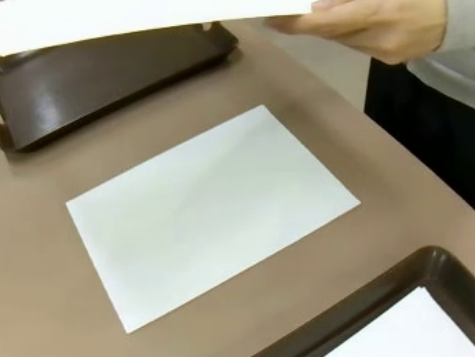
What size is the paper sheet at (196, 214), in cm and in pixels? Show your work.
True size ≈ 29.1 cm
Edge pixels: (96, 268), (310, 154)
Size in pixels = sqrt((310 - 96)^2 + (268 - 154)^2) = 242 px
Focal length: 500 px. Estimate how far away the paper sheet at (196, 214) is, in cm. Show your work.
Distance = focal length * true size / size in pixels = 500 * 29.1 / 242 = 60.1 cm
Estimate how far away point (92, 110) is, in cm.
67.4
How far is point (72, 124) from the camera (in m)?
0.671
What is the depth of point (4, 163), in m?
0.681
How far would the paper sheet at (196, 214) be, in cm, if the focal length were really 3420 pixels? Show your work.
Distance = focal length * true size / size in pixels = 3420 * 29.1 / 242 = 411.2 cm
